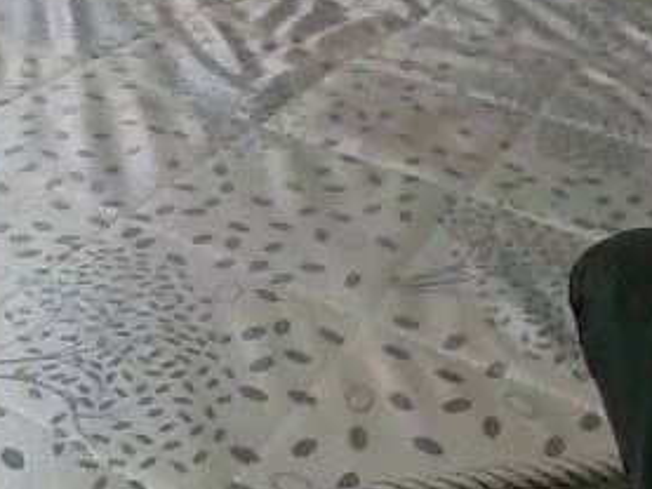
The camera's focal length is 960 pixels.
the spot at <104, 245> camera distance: 330 mm
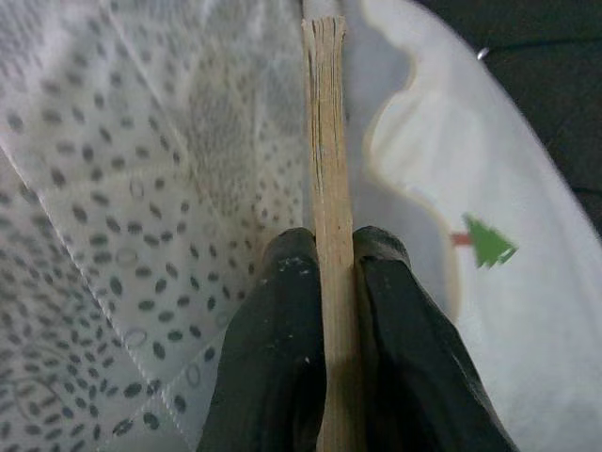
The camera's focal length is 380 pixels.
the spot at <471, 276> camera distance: 242 mm
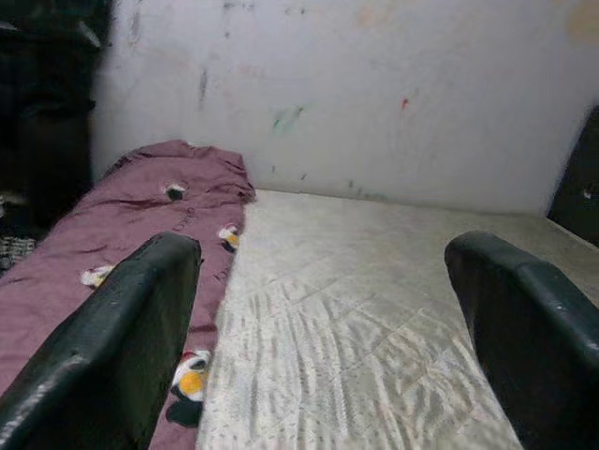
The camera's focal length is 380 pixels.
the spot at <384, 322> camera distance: 788 mm
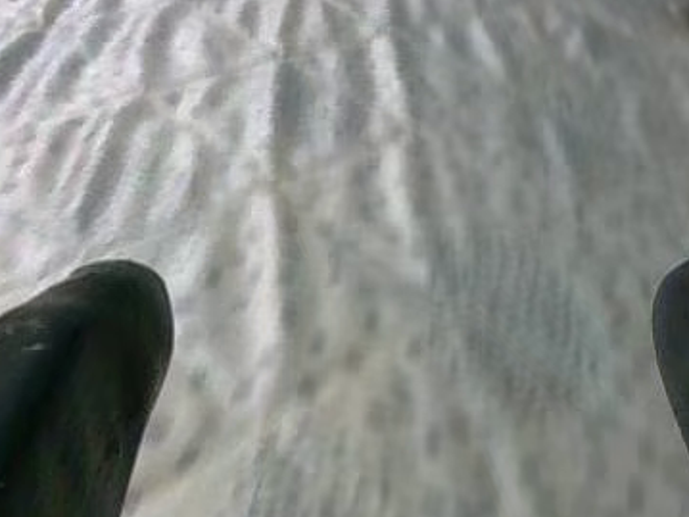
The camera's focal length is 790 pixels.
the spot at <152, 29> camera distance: 469 mm
